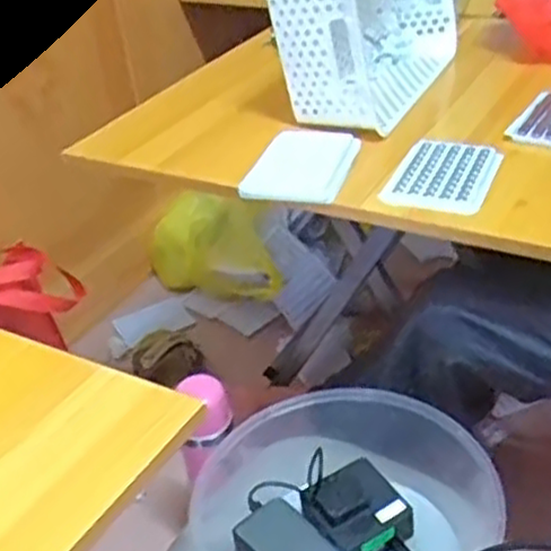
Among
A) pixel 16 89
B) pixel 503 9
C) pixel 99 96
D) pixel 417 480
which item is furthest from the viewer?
pixel 99 96

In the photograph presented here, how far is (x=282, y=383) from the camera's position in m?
1.195

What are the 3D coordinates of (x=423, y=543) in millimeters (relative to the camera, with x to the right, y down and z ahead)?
(125, 226, 651)

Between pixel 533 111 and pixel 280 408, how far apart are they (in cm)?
43.5

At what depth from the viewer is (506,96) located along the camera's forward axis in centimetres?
98.5

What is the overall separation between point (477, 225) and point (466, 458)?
207 millimetres

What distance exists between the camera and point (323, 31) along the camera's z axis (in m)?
0.821

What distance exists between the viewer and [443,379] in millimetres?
816

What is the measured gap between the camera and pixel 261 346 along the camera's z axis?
144.2 cm

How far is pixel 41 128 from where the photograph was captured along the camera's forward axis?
129.3cm

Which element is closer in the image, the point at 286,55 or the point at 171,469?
the point at 286,55

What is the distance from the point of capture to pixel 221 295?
4.797 feet

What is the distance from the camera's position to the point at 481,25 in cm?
118.6

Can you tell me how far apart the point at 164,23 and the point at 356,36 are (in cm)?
75.4

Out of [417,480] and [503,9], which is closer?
[417,480]

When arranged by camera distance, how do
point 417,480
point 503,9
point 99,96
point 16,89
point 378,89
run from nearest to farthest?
1. point 417,480
2. point 378,89
3. point 503,9
4. point 16,89
5. point 99,96

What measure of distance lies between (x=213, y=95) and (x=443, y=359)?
447 millimetres

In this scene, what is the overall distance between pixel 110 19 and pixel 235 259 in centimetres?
47.3

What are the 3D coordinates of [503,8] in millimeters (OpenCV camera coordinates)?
(313, -367, 1065)

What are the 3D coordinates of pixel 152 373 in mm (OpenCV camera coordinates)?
(-200, 160, 1288)

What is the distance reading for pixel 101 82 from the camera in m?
1.427

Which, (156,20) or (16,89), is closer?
(16,89)

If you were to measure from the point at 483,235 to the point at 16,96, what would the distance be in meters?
0.825
